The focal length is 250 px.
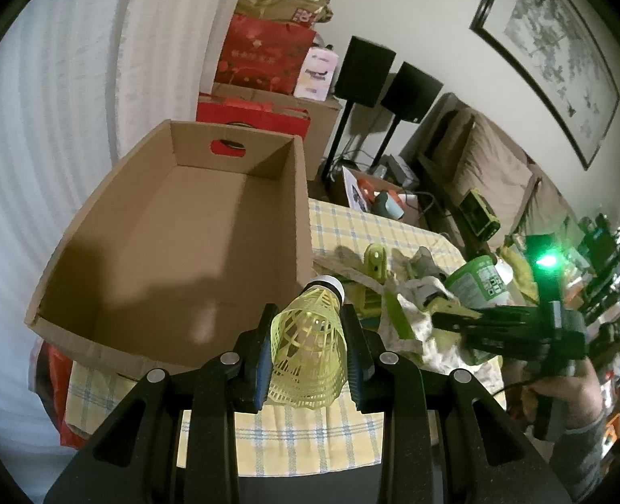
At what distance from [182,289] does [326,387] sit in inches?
8.15

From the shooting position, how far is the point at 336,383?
4.01 inches

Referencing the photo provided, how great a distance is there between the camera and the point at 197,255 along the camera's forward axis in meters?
0.279

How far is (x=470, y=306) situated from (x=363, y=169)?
0.979 m

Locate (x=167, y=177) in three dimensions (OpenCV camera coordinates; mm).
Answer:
(-240, -125, 352)

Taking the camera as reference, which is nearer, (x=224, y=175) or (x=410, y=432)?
(x=410, y=432)

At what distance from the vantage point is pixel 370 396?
67mm

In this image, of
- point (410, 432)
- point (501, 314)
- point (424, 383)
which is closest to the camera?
point (410, 432)

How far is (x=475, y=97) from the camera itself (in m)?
0.833

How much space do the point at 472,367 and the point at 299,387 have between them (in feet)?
1.079

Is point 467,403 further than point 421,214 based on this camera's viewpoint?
No

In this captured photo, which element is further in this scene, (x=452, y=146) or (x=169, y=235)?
(x=452, y=146)

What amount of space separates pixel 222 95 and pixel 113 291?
1.836 ft

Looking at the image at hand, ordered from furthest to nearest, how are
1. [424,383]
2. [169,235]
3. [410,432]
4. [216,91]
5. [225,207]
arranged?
1. [216,91]
2. [225,207]
3. [169,235]
4. [424,383]
5. [410,432]

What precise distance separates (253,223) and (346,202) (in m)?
0.418

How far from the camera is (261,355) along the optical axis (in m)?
0.082

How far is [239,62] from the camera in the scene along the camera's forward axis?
483mm

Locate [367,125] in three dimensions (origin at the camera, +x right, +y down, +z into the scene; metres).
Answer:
(0.268, -0.585, 1.020)

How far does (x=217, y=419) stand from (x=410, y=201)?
0.937m

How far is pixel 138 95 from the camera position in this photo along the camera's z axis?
0.208m

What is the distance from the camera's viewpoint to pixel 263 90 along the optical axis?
0.555m

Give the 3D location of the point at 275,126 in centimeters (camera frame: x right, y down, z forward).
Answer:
(-8.6, -30.9, 54.7)

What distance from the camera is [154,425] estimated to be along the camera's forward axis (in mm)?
44
